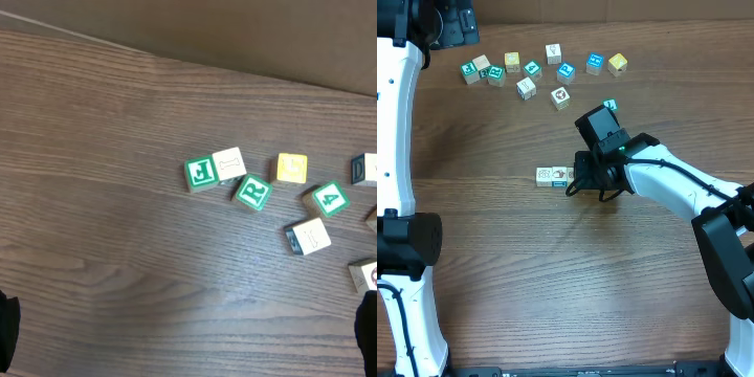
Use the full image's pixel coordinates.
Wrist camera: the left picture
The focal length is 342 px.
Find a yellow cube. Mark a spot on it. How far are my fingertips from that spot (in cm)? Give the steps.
Where the fingertips would meet: at (171, 309), depth ≈ 9.5 cm
Yellow cube: at (291, 169), depth ≈ 35.5 cm
Ahead = object depth - fingertip depth = 35.5 - 9.5 = 26.0 cm
Right of the fingertips ≈ 12.3 cm
Down from the fingertips ≈ -5.5 cm
Straight-line distance = √(ahead² + right² + down²) = √(26.0² + 12.3² + (-5.5)²) = 29.3 cm
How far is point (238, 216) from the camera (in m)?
0.377
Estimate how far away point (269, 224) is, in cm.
37.5
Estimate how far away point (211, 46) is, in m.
0.392
